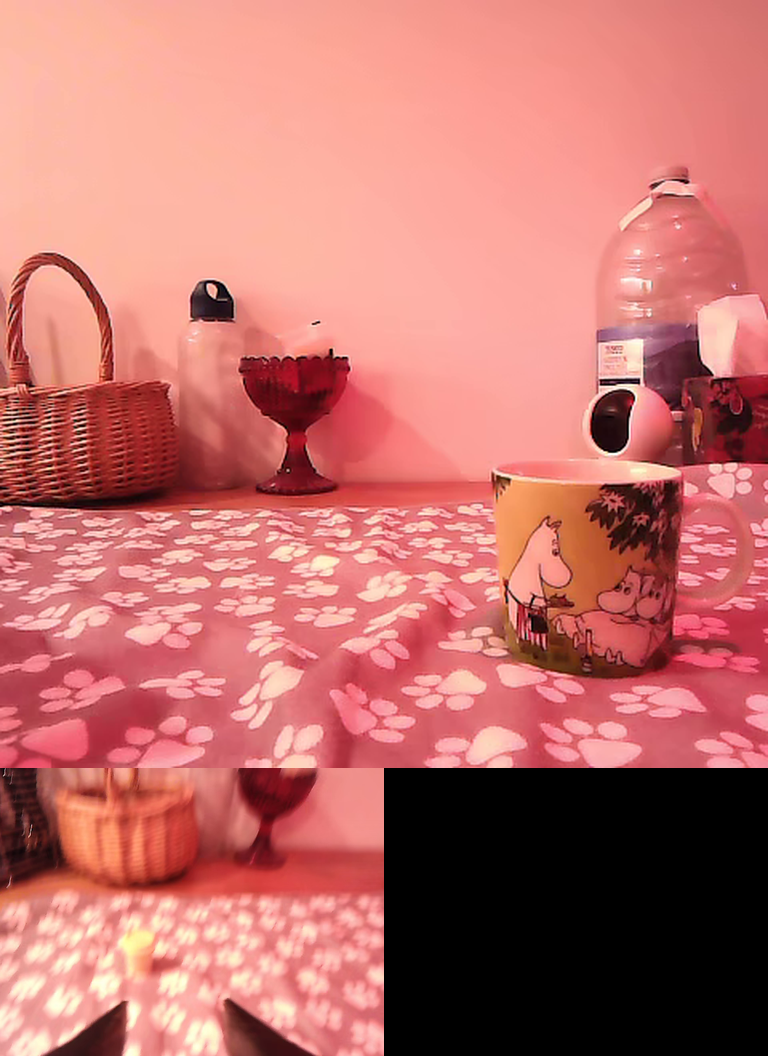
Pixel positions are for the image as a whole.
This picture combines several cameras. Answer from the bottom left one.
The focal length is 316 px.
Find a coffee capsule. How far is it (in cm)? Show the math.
Location: (137, 952)
Edge pixels: (136, 929), (136, 976)
Size in the image = 976 − 929 = 47 px
True size ≈ 5.0 cm
Distance = focal length × true size ÷ size in the image = 316 × 5.0 ÷ 47 = 33.6 cm
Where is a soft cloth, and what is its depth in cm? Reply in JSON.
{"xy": [286, 965], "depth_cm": 34.9}
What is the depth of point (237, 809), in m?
0.582
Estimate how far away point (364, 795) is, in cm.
57.8
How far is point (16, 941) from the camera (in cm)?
38.2
